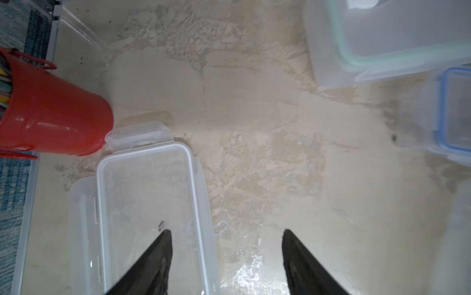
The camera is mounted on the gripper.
> In this picture, the translucent rectangular plastic tub located at <146, 194> is left of the gripper or right?
(A) right
(B) left
B
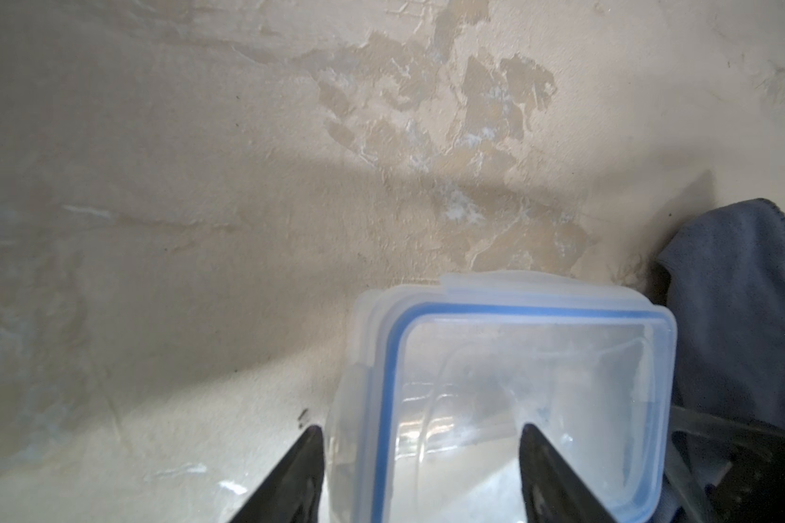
> In this picture, the grey-blue cloth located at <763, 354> is left of the gripper or right?
(A) left
(B) right
B
